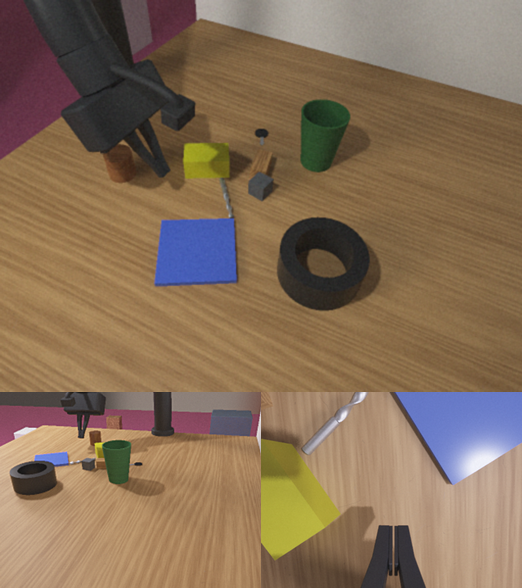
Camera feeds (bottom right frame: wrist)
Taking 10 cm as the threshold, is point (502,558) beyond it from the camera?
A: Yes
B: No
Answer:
A
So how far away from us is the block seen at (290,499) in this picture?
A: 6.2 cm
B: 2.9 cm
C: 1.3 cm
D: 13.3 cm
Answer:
D
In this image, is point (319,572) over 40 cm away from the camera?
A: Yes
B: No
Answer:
B
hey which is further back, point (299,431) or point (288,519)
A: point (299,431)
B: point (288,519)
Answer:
A
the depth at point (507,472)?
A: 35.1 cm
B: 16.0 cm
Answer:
B
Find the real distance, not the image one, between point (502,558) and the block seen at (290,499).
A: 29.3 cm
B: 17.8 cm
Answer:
B
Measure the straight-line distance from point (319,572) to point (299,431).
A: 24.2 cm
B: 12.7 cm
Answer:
B
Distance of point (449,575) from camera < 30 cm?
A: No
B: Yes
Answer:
B
